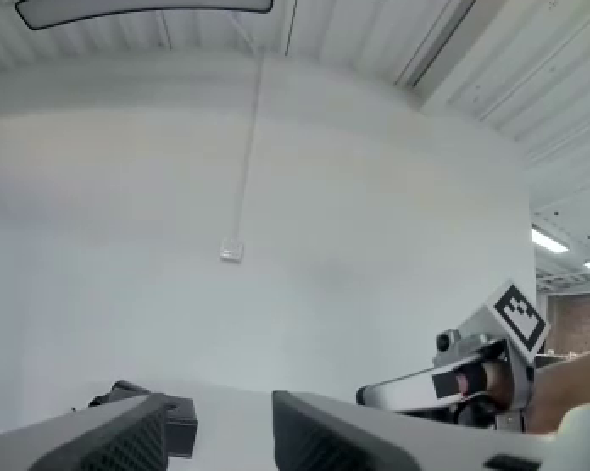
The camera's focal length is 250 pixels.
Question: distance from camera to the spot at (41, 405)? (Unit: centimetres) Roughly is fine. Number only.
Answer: 65

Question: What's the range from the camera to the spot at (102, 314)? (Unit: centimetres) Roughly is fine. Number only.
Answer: 86

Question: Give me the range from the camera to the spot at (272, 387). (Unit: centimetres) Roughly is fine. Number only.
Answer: 96

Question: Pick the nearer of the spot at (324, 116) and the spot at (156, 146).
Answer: spot at (156, 146)

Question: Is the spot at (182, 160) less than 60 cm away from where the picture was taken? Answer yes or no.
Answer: no

